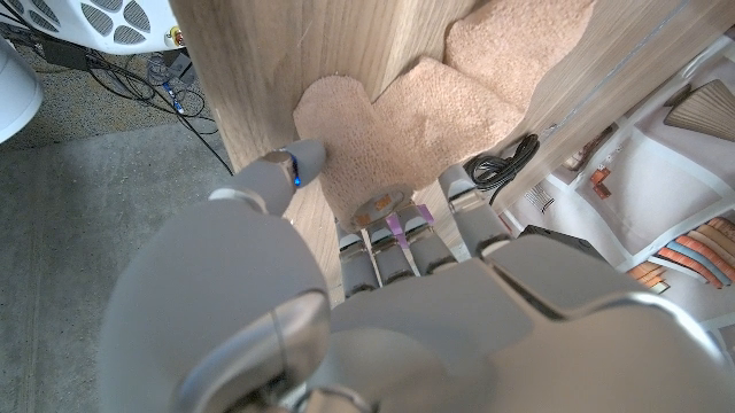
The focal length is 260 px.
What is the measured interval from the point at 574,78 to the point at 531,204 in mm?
564

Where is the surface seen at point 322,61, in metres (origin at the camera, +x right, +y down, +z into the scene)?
(-0.022, -0.079, 0.144)

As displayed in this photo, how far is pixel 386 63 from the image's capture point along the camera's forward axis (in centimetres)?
16.4

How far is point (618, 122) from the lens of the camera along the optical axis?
54.0 centimetres

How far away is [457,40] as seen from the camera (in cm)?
16.3

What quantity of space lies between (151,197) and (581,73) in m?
1.110

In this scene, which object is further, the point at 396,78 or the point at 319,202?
the point at 319,202

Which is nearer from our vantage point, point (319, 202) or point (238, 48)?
point (238, 48)

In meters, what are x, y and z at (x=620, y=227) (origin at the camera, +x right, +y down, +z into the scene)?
(0.601, 0.032, 0.593)

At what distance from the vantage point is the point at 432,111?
0.167 meters

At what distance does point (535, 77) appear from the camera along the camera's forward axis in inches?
6.68

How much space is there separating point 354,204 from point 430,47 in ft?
0.382

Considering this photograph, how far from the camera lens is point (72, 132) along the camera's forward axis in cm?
82.3

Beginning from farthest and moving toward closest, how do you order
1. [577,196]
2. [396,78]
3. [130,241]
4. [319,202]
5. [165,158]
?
[165,158] → [130,241] → [577,196] → [319,202] → [396,78]

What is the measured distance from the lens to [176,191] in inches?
34.52

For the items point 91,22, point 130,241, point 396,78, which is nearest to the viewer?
point 396,78

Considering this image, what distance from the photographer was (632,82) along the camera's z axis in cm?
39.6

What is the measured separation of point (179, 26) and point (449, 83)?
0.471 ft

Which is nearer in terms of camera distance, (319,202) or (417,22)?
(417,22)

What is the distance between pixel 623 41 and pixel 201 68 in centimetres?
41.1

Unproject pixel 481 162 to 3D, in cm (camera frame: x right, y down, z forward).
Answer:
(16.6, -6.4, 35.4)

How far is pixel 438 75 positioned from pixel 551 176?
0.719 metres

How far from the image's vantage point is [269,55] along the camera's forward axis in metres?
0.130
